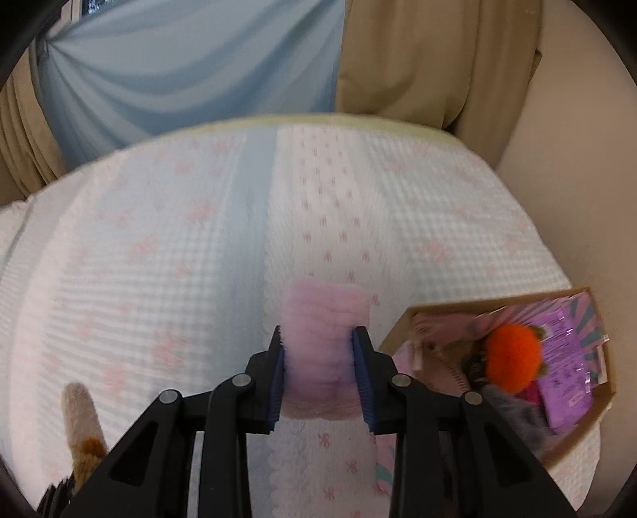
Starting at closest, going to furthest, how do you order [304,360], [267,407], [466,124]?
[267,407] < [304,360] < [466,124]

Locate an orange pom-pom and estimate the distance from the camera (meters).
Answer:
(511, 356), 0.164 meters

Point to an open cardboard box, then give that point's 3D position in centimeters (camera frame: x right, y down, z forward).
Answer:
(402, 326), at (5.8, 3.8, 16.1)

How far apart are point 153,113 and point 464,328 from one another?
1002mm

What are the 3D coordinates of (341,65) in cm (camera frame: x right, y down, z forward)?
(5.6, -52.1, 45.6)

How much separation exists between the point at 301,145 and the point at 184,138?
29.6cm

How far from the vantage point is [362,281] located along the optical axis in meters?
0.277

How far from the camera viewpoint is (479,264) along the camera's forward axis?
0.294 m

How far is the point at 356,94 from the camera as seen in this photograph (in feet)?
1.709

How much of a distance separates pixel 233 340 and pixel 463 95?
757 mm

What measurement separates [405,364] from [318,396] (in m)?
0.073

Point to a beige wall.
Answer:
[577,159]

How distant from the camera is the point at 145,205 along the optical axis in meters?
0.333

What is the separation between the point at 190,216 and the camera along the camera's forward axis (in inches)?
12.64

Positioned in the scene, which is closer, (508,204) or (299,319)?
(299,319)

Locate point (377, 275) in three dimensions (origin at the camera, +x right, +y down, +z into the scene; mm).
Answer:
(68, 4, 282)

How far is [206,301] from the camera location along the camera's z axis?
25.6 centimetres

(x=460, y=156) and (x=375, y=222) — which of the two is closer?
(x=375, y=222)

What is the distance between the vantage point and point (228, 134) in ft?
1.474

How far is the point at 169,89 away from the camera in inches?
20.67
